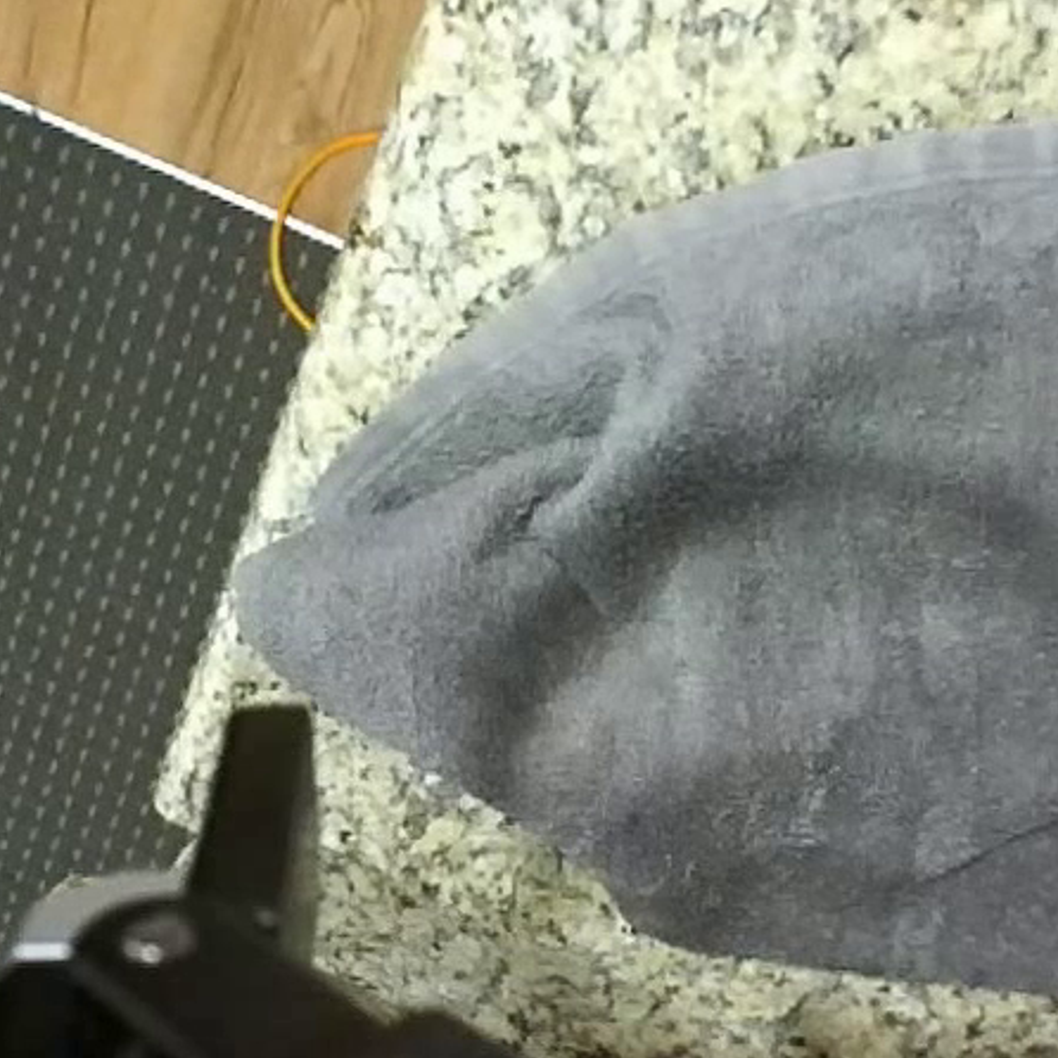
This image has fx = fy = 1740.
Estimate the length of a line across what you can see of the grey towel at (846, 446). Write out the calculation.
True size ≈ 29.3 cm
Endpoints: (803, 962), (872, 149)
Size in pixels = √((872 − 803)² + (962 − 149)²) = 816 px
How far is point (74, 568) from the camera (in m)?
1.638
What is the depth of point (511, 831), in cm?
66.5
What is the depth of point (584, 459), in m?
0.556
